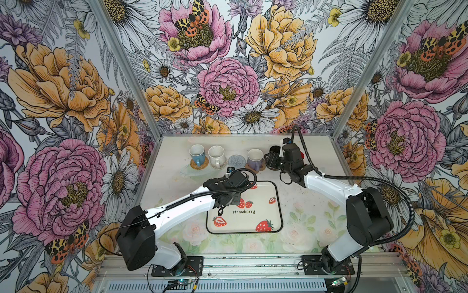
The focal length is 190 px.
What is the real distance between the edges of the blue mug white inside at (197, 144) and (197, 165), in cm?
12.5
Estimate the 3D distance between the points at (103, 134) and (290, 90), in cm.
94.0
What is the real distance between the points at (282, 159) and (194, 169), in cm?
52.7
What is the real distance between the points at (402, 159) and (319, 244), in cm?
49.8
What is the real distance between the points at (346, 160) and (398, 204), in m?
0.414
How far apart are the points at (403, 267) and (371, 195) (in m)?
0.562
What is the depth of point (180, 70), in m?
0.955
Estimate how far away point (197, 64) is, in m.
0.934
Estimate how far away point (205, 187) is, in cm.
55.7
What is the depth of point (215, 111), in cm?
115.5
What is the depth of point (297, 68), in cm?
95.7
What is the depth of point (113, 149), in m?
0.837
